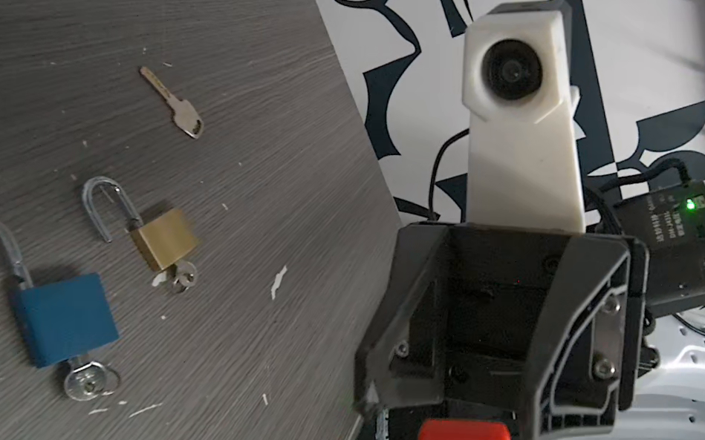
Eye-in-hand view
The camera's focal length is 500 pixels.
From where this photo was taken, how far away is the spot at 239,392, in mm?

Approximately 363 mm

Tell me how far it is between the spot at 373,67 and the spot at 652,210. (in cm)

Approximately 51.0 cm

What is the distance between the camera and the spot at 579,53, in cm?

Approximately 58.9 cm

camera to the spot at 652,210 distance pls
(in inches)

Approximately 9.0 in

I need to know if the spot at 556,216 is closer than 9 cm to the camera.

No

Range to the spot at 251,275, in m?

Approximately 0.405 m

